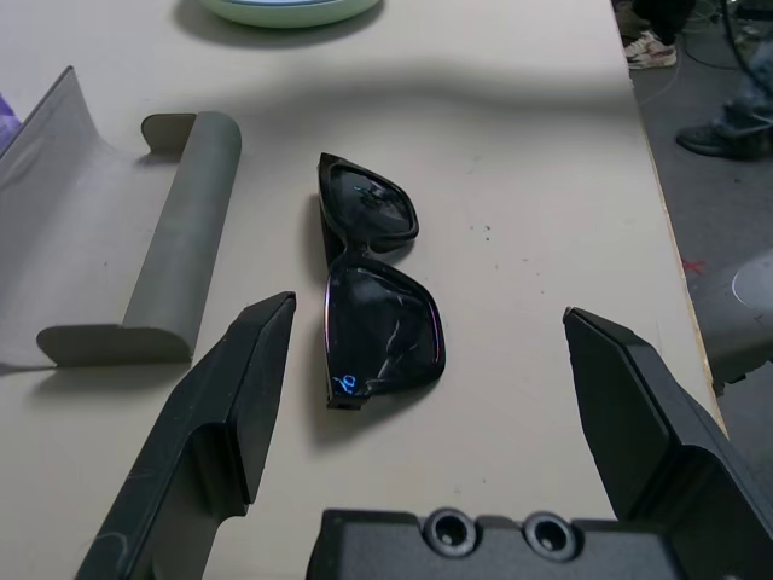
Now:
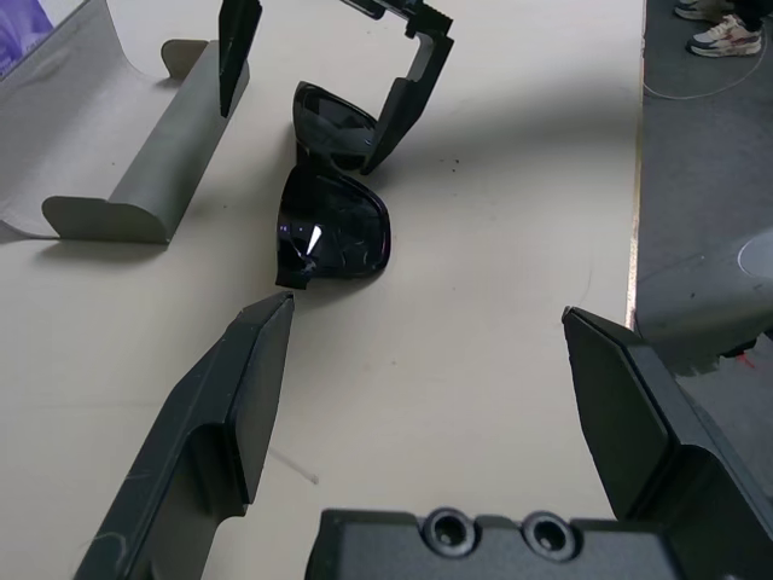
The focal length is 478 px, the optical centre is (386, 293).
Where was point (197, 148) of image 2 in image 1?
[206, 240]
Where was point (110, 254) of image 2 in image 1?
[122, 380]
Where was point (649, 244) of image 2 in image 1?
hidden
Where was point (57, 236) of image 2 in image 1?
[53, 365]
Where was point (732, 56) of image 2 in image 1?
[653, 68]
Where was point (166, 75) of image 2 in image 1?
[146, 151]
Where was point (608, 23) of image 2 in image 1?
[594, 64]
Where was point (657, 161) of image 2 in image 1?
hidden
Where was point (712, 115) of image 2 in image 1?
[644, 123]
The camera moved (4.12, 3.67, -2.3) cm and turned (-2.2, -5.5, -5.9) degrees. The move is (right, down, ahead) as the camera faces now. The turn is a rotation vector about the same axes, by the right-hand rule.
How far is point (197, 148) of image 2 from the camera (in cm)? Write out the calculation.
Same point in image 1: (206, 240)
Lens distortion: small
Corrected for the turn = (206, 240) rotated by (2.2, 5.5, 5.9) degrees = (263, 208)
Shift in x = 263 − 197 = 66 px
Pixels from centre = 263 − 386 = -123 px
Depth = (focal length × move right − pixels from centre × move ahead) / shift = (478 × 4.12 − (-123) × (-2.3)) / 66 = (1969.36 − 282.9) / 66 = 1686.46 / 66 = 25.6 cm
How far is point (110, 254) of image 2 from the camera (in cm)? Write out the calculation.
Same point in image 1: (122, 380)
Lens distortion: small
Corrected for the turn = (122, 380) rotated by (2.2, 5.5, 5.9) degrees = (174, 334)
Shift in y = 334 − 254 = 80 px
Pixels from centre = 334 − 293 = 41 px
Depth = (focal length × move down − pixels from centre × move ahead) / shift = (478 × 3.67 − 41 × (-2.3)) / 80 = (1754.26 − (-94.3)) / 80 = 1848.56 / 80 = 23.1 cm
